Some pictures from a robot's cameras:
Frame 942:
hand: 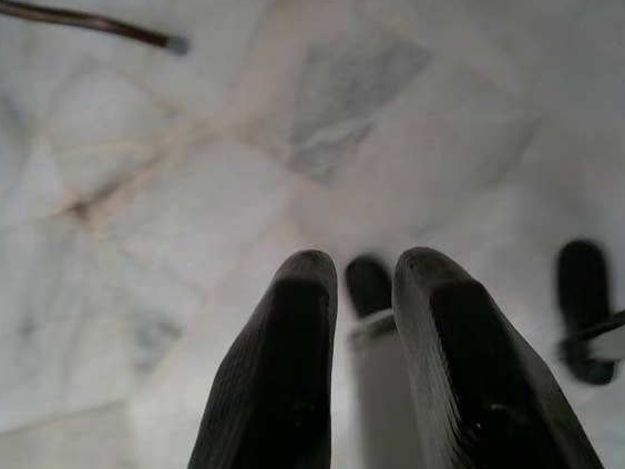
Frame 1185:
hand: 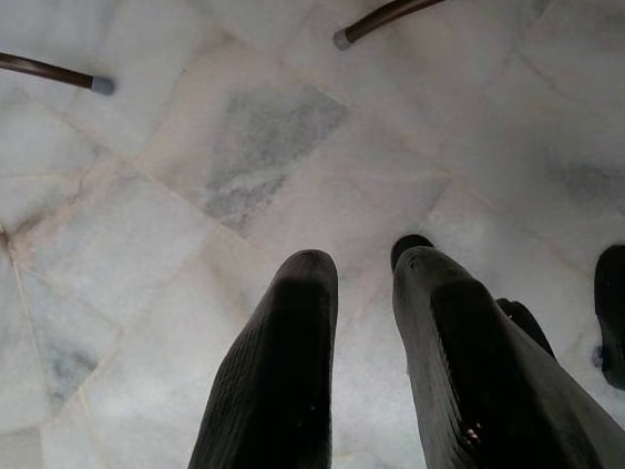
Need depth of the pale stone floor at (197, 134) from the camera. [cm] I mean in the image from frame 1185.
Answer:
72.0 cm
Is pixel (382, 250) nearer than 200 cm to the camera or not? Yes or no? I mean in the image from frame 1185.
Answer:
yes
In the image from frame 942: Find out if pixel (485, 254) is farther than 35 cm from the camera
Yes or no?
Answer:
yes
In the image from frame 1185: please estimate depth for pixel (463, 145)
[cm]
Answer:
65.3 cm
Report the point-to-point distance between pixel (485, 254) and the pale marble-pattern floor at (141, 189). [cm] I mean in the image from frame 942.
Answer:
54.6 cm
